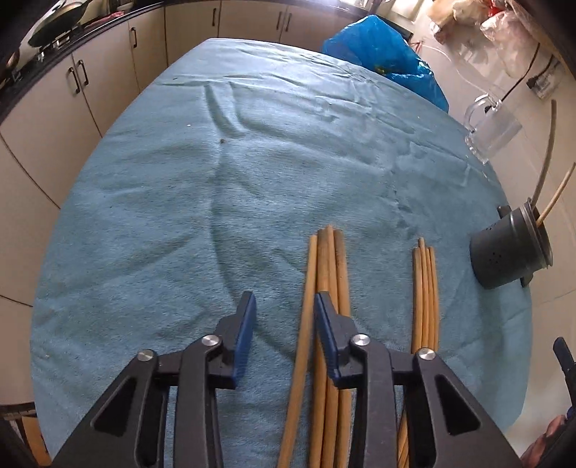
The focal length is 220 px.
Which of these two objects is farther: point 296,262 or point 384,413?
point 296,262

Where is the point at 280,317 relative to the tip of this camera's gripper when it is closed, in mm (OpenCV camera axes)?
(-3, 12, 0)

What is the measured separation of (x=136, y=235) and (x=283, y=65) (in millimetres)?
320

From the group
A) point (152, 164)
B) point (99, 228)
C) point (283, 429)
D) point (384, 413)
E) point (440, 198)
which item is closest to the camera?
point (384, 413)

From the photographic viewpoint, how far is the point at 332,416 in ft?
0.335

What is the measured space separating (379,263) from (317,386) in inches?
4.03

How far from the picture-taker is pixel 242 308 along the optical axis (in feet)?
0.331

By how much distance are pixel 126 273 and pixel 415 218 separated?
9.78 inches

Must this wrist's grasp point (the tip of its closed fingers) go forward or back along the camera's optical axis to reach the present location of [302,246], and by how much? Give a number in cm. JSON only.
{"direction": "forward", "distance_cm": 2.2}

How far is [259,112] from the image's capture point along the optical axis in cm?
20.2

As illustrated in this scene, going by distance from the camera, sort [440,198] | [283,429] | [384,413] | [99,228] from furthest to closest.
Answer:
[440,198] → [99,228] → [283,429] → [384,413]

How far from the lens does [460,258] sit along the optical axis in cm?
19.0

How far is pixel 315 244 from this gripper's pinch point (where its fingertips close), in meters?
0.045

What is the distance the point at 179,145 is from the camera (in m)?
0.164

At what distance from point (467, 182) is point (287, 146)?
0.298 meters

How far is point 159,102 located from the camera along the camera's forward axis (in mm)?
183

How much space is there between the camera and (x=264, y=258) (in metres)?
0.144

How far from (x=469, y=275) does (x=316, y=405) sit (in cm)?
21.4

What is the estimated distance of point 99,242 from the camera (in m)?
0.117

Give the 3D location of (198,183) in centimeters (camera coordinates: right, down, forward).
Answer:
(-6.7, -4.4, 15.4)

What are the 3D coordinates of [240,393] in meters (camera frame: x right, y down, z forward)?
(-0.027, 0.090, 0.107)

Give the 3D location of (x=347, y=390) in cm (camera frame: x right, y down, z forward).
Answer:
(3.8, 9.3, 11.0)

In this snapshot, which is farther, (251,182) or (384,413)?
(251,182)

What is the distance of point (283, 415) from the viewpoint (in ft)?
0.345

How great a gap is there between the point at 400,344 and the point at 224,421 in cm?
13.5

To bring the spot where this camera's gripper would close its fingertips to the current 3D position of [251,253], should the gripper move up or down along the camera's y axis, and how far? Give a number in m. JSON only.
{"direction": "up", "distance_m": 0.026}
